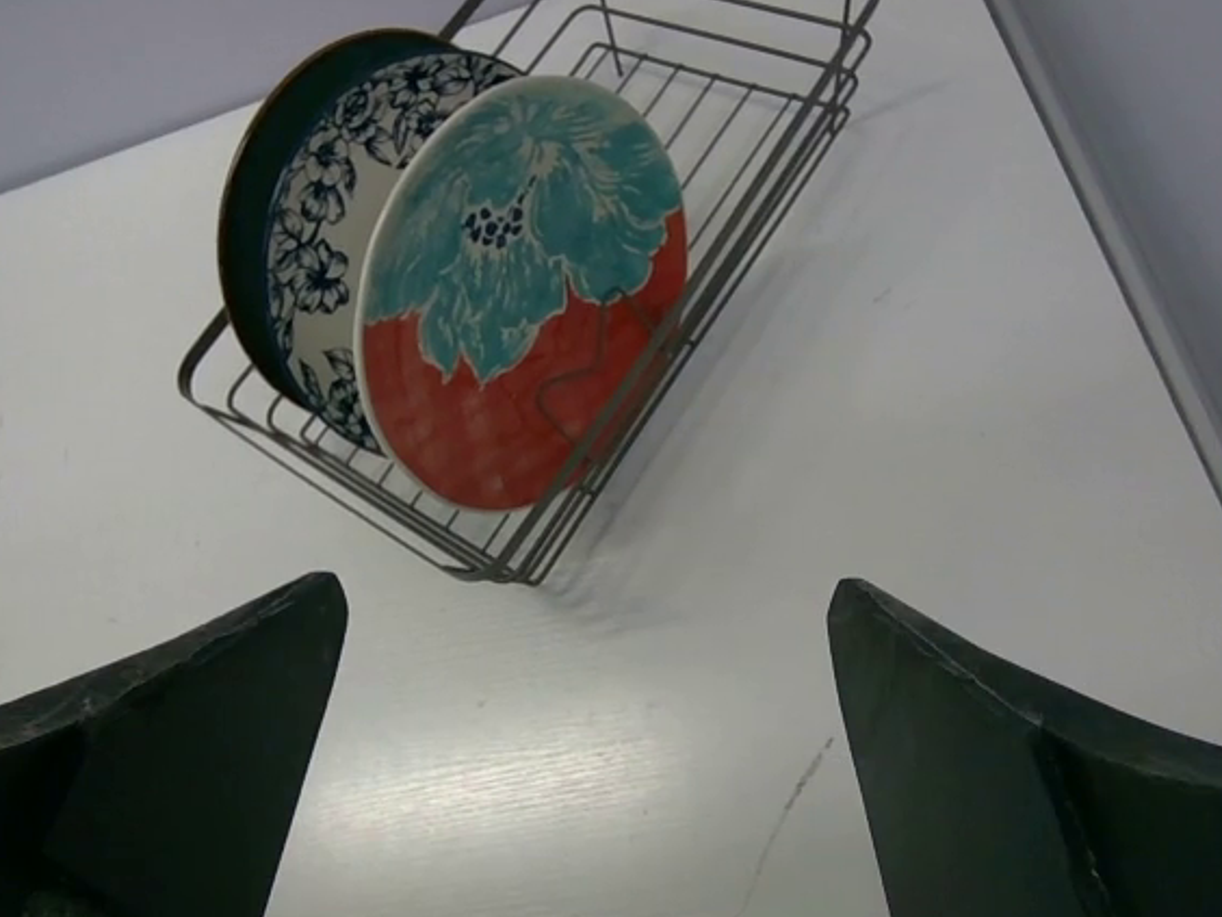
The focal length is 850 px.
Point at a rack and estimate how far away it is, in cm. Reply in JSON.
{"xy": [722, 131], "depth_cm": 57.5}
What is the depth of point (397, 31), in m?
0.400
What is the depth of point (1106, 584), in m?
0.415
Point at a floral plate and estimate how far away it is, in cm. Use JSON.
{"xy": [525, 265], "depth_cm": 42.3}
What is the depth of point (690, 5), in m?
0.625
